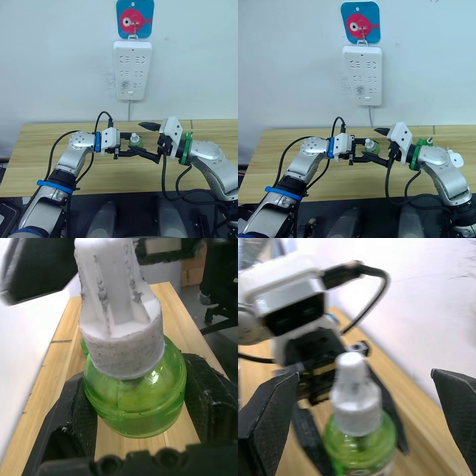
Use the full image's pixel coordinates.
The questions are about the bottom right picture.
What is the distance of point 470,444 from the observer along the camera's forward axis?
0.07 meters

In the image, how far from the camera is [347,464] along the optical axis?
0.11 meters

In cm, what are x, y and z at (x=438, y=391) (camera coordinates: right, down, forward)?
(4.2, 1.8, 10.1)

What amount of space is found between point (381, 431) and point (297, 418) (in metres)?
0.05

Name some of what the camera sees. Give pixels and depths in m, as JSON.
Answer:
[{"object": "bottle", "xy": [359, 440], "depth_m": 0.113}]

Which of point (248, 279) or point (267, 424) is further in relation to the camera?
point (248, 279)

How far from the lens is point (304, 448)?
0.11m

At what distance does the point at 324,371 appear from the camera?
0.465ft

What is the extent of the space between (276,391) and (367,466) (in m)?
0.07

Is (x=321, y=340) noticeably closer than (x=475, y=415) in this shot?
No

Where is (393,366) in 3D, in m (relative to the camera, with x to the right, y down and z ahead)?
(0.076, 0.020, 0.410)

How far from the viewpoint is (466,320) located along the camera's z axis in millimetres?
266

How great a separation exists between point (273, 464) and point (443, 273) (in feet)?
1.01

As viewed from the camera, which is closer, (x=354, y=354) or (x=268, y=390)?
(x=268, y=390)

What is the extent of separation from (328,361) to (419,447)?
0.729ft

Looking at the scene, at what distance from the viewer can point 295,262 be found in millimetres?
110

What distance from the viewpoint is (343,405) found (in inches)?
4.04

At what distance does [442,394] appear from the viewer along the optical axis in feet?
0.32
